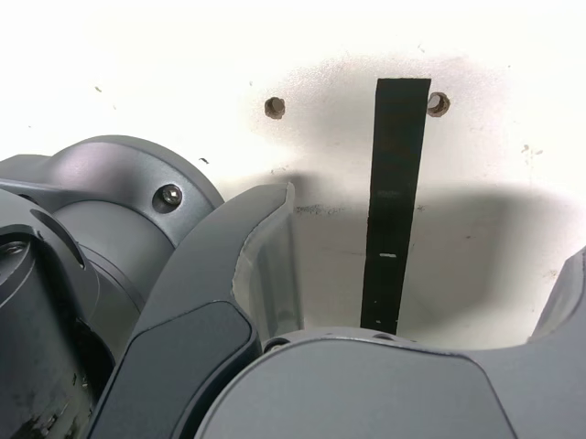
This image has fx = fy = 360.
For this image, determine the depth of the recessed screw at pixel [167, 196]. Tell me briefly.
Somewhere near 158 mm.
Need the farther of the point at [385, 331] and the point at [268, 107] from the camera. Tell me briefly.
Probably the point at [385, 331].
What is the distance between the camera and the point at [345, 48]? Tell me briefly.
About 134 mm.
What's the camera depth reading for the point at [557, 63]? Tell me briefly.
The depth is 127 mm.
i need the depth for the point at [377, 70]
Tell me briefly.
It's 136 mm away.
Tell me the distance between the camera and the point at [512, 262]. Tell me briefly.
I'd estimate 168 mm.
